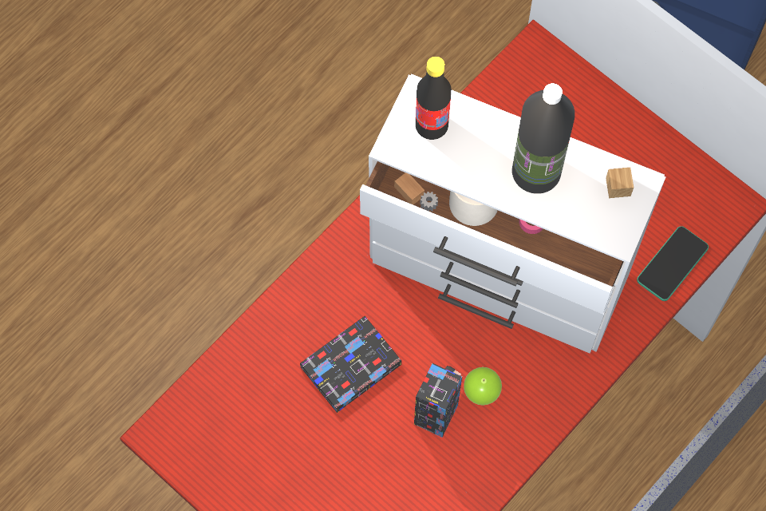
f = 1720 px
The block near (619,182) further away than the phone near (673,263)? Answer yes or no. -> no
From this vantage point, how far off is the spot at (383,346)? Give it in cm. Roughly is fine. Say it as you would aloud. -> three hundred forty-four centimetres
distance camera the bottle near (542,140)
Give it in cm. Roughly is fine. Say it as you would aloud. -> two hundred eighty-five centimetres
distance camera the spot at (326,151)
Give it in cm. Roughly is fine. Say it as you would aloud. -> four hundred sixty centimetres
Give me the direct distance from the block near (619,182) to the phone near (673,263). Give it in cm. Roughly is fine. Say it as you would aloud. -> fifty-six centimetres
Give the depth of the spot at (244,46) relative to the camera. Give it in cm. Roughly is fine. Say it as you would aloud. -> four hundred seventy-one centimetres
